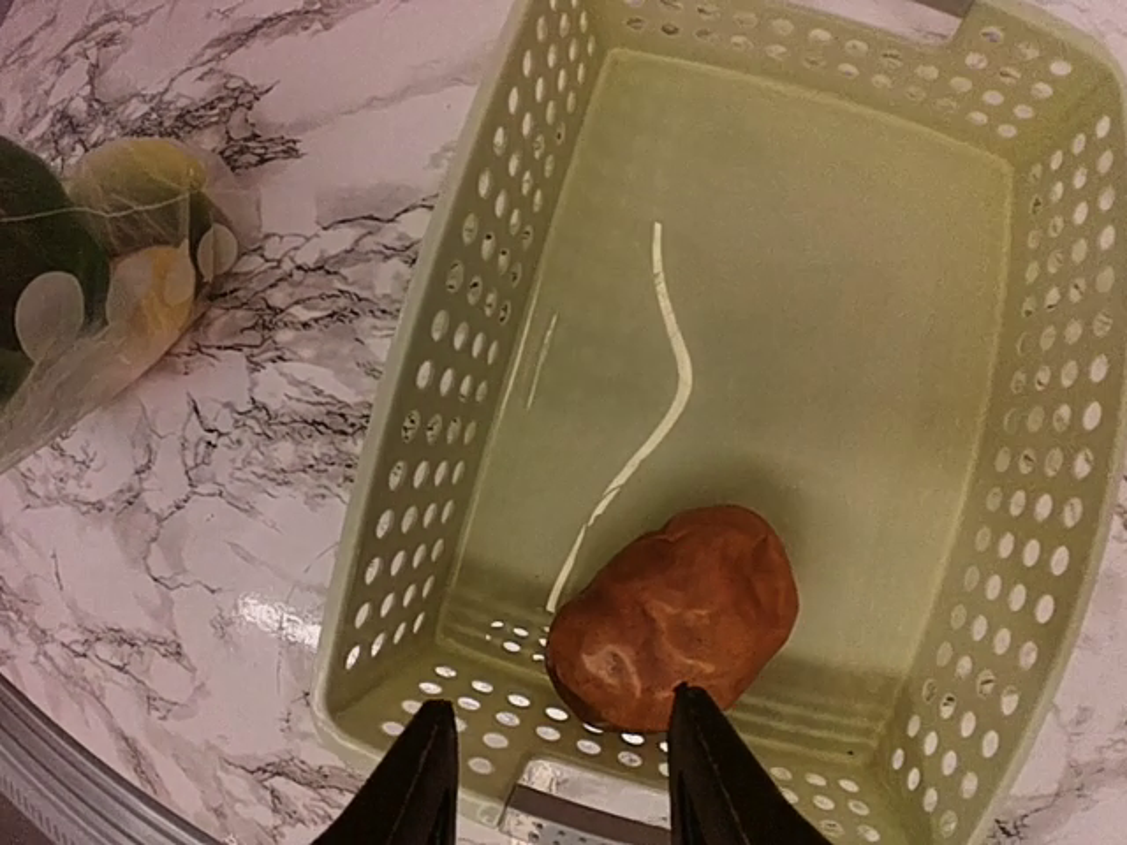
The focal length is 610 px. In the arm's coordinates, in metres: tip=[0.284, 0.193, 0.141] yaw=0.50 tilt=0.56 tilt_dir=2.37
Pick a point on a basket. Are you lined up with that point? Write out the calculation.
Basket: at (777, 259)
Spot straight below the gripper: (602, 613)
Error right in the image ≈ 0.066 m
Error up in the image ≈ 0.122 m
Image right, in the arm's axes = (cos(yaw), sin(yaw)) = (cos(0.50), sin(0.50)) = (0.878, 0.479)
Image up, in the arm's axes = (-sin(yaw), cos(yaw)) = (-0.479, 0.878)
Move = error right × image right + error up × image up = 0.066 × (0.878, 0.479) + 0.122 × (-0.479, 0.878) = (0.000, 0.139) m
Goal = tip + move = (0.284, 0.193) + (0.000, 0.139) = (0.284, 0.332) m
Distance to move = √(0.000² + 0.139²) = 0.139 m
Lined up (within 0.02 m)? 0.139 ≥ 0.02, so no
